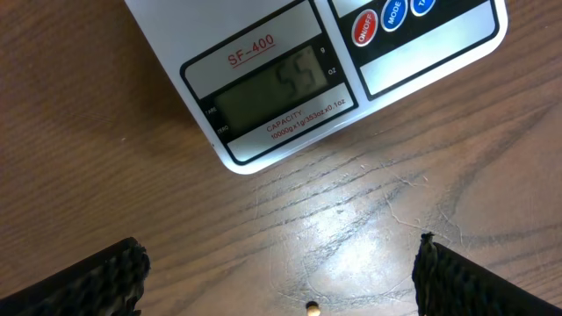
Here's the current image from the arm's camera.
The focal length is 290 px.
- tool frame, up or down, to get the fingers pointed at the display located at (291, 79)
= up
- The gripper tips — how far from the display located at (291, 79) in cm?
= 8.1
